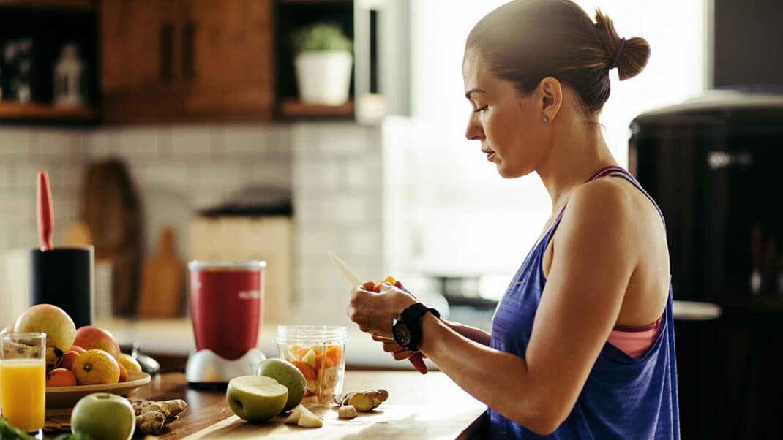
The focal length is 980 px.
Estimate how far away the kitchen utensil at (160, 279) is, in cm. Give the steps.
Opposite edges: (166, 227), (160, 319)
True span ≈ 40.3 cm
Span in pixels = sqrt((166 - 160)^2 + (319 - 227)^2) = 92 px
Depth = focal length * true span / span in pixels = 980 * 40.3 / 92 = 429.3 cm
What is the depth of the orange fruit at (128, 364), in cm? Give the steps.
Opposite edges: (120, 353), (140, 372)
True span ≈ 5.1 cm
Span in pixels = sqrt((140 - 120)^2 + (372 - 353)^2) = 28 px
Depth = focal length * true span / span in pixels = 980 * 5.1 / 28 = 178.5 cm
